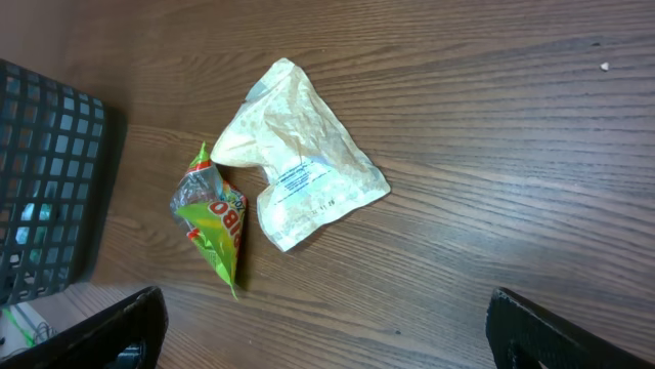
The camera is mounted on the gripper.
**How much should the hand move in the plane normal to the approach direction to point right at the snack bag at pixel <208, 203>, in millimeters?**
In the end effector's frame, pointing the fingers straight at the snack bag at pixel <208, 203> calls for a shift of 140 mm to the left and 115 mm down.

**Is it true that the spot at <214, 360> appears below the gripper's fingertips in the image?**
Yes.

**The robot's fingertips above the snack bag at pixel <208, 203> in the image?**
No.

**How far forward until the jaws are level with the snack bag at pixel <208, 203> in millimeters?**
The snack bag at pixel <208, 203>: 276 mm.

